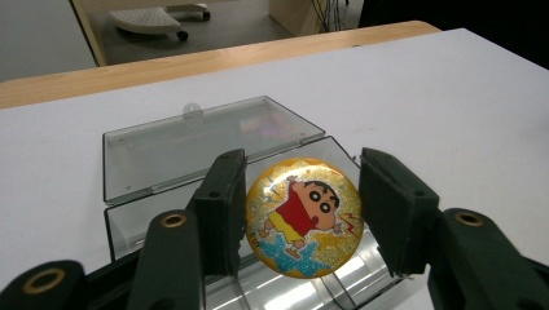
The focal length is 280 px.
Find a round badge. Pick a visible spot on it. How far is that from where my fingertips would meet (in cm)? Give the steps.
Where the fingertips would meet: pixel (298, 173), depth ≈ 11.4 cm
Round badge: pixel (306, 224), depth ≈ 8.7 cm
Ahead = object depth − fingertip depth = 8.7 − 11.4 = -2.7 cm
Right of the fingertips ≈ 0.0 cm
Down from the fingertips ≈ 1.4 cm
Total distance = √(ahead² + right² + down²) = √((-2.7)² + 0.0² + 1.4²) = 3.0 cm
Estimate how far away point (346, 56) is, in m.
0.447
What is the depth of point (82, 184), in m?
0.243
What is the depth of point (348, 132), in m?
0.322
